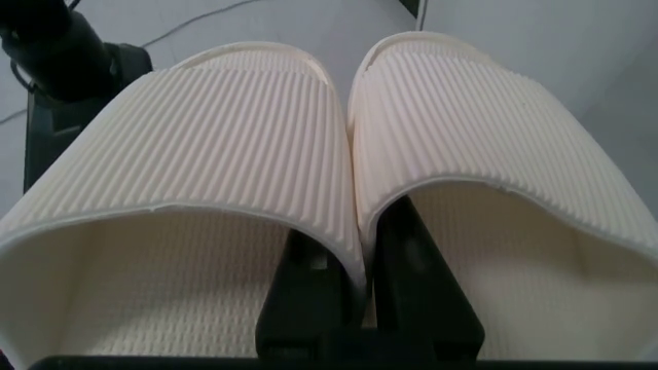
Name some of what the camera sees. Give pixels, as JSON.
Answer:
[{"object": "white ribbed slippers", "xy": [236, 134]}]

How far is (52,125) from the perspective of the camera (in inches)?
15.40
